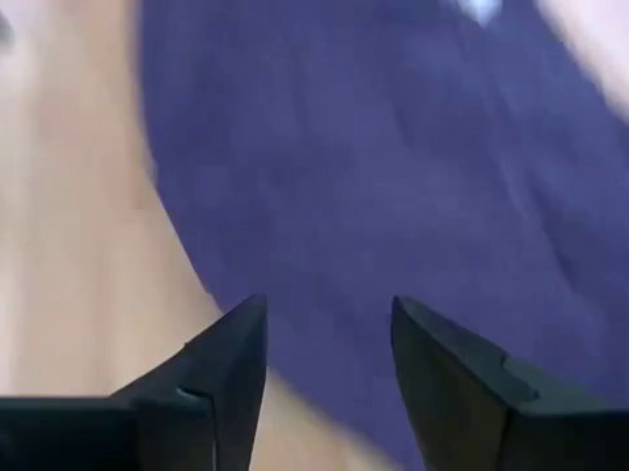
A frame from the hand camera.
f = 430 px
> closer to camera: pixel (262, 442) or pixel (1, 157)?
Pixel (262, 442)
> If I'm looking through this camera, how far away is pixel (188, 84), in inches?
About 11.4in
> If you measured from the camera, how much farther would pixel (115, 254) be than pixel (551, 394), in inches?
About 6.4in
